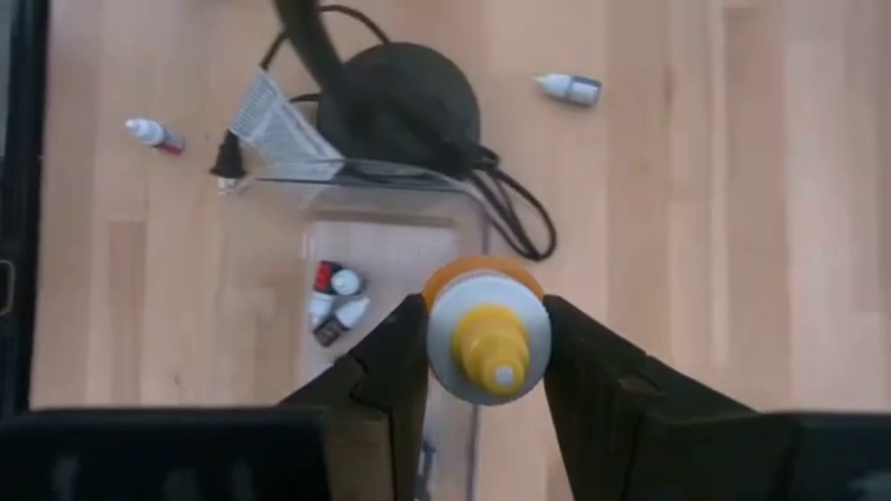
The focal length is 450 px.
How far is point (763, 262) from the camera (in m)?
0.35
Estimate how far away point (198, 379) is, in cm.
36.6
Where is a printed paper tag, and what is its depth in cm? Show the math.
Location: (270, 125)
Edge pixels: (244, 99), (316, 180)
Apparent size = √((316 − 244)² + (180 − 99)²) = 108 px
Actual size ≈ 8.2 cm
Depth = focal length × actual size ÷ apparent size = 450 × 8.2 ÷ 108 = 34.2 cm
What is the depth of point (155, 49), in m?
0.38
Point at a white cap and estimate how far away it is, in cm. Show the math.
Location: (351, 312)
Edge pixels: (341, 322), (365, 298)
Apparent size = √((365 − 341)² + (322 − 298)²) = 34 px
Actual size ≈ 2.7 cm
Depth = focal length × actual size ÷ apparent size = 450 × 2.7 ÷ 34 = 35.7 cm
